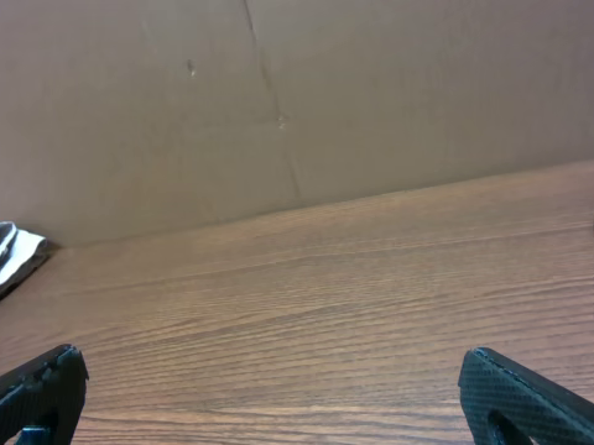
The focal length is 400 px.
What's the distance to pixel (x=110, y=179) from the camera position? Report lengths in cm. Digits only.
66.8
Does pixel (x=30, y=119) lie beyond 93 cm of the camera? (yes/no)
No.
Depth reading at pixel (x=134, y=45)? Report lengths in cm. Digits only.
55.6
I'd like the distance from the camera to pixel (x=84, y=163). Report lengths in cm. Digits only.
65.8
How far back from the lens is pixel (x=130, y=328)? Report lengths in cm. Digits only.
46.5
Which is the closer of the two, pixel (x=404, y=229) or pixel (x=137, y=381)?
pixel (x=137, y=381)
